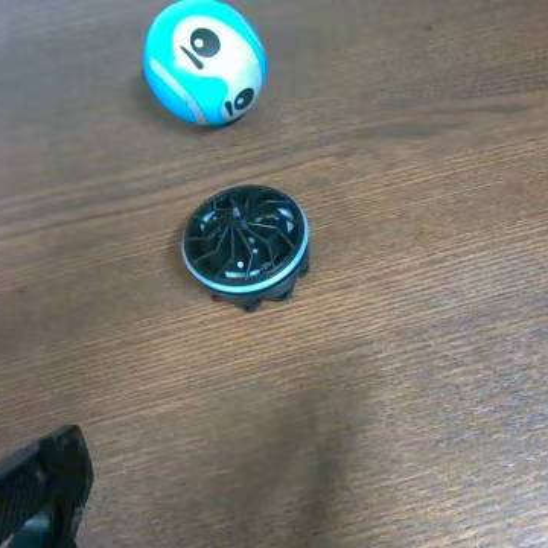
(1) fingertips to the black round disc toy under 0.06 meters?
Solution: no
